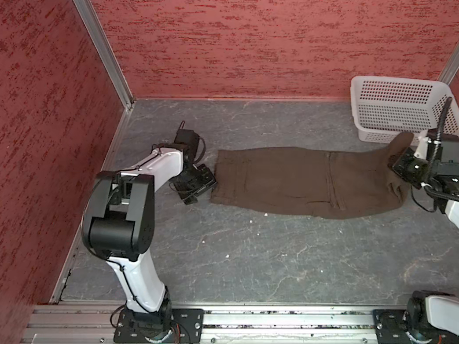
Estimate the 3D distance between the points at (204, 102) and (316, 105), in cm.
43.4
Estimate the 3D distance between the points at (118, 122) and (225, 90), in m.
0.43
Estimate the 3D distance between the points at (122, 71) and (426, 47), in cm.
108.6
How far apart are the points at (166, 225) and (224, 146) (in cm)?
32.1
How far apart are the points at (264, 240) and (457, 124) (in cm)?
72.9
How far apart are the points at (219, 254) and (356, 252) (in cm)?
37.4
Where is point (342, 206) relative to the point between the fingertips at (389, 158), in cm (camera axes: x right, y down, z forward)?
-11.7, 14.4, 5.0
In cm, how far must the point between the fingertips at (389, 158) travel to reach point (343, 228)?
24.0
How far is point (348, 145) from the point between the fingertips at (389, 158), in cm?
24.2
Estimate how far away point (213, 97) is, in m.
1.27
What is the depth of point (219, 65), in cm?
114.2
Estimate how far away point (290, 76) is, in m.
1.18
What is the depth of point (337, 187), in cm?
98.7
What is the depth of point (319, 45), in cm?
107.1
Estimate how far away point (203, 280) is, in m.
0.83
